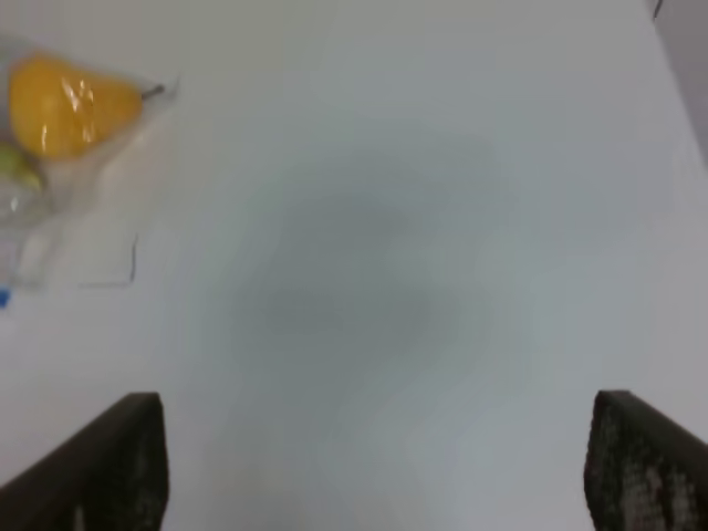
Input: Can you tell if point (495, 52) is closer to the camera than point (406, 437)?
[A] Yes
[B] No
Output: [B] No
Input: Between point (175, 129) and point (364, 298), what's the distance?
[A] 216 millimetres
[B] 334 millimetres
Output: [A] 216 millimetres
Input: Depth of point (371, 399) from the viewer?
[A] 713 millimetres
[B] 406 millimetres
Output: [B] 406 millimetres
